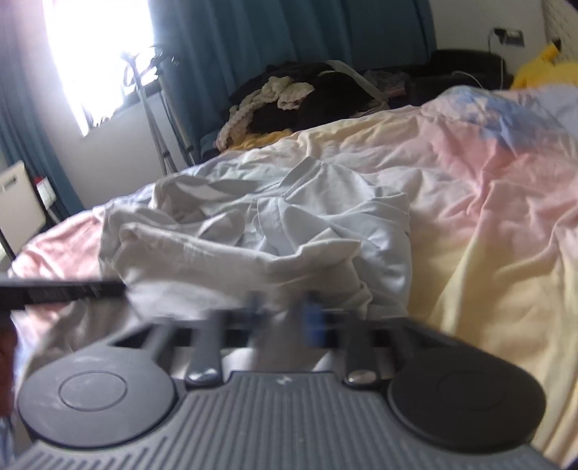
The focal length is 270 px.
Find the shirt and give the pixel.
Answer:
[253, 246]

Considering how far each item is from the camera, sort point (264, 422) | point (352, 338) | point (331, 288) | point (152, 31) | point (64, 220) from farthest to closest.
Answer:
point (64, 220) → point (152, 31) → point (331, 288) → point (352, 338) → point (264, 422)

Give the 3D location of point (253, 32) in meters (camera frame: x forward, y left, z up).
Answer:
(1.149, 0.155, 1.079)

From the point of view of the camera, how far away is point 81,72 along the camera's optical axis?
1.11 metres

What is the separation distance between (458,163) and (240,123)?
100.7 centimetres

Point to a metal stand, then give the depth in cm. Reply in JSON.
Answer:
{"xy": [149, 115], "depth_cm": 104.2}

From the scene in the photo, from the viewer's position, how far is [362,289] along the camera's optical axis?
0.474ft

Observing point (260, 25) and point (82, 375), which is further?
point (260, 25)

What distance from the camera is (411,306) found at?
0.17 m

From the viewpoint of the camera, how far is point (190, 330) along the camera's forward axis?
78 millimetres

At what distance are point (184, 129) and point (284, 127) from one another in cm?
47.4

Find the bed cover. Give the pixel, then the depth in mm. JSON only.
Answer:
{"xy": [488, 217], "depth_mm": 204}

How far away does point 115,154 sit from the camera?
139.3cm

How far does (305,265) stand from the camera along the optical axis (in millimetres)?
146

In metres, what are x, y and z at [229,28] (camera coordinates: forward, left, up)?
(1.107, 0.278, 1.092)

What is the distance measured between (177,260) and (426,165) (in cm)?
32.7

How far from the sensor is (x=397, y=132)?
39.4cm

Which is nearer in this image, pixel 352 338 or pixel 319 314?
pixel 352 338

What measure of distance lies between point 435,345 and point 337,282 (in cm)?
8.2

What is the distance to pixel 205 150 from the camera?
120.0 centimetres
